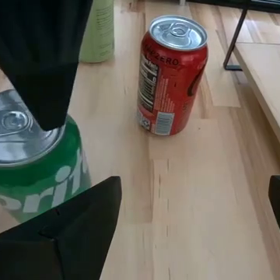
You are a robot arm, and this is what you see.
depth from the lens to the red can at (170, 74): 22.8 cm.
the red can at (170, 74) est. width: 6.0 cm.
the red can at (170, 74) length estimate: 12.6 cm.
